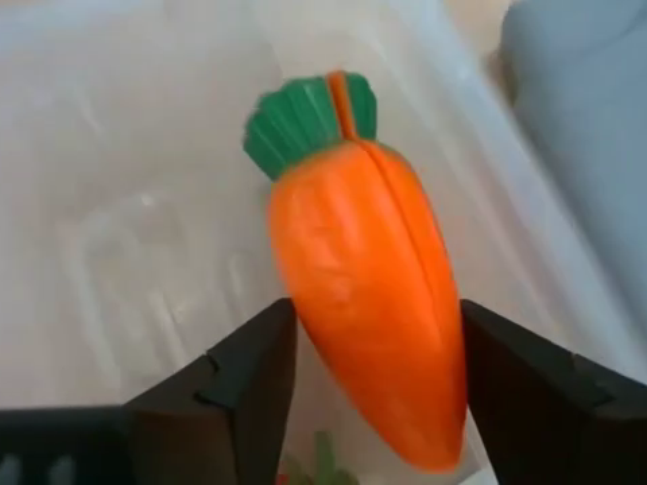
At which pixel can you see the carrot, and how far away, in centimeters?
(363,303), 9.0 centimeters

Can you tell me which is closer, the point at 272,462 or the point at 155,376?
the point at 272,462

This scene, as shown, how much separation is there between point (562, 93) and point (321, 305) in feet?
0.324

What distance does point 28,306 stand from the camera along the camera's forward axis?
0.390 feet

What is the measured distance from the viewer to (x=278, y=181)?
102 mm

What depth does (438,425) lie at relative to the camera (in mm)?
88

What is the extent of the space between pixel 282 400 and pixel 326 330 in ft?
0.056

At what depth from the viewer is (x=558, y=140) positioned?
0.128 metres

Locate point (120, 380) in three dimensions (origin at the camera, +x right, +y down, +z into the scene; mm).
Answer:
(-54, 37, 116)

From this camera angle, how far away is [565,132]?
0.420 feet

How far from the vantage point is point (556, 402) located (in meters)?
0.063

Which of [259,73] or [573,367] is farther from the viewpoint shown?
[259,73]

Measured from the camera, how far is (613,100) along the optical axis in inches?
5.25

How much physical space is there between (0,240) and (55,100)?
45mm

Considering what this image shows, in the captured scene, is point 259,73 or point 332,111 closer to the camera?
point 332,111

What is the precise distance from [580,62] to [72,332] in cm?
16.7

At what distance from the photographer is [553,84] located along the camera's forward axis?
5.01 inches

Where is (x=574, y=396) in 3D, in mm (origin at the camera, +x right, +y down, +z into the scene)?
(36, 22, 60)
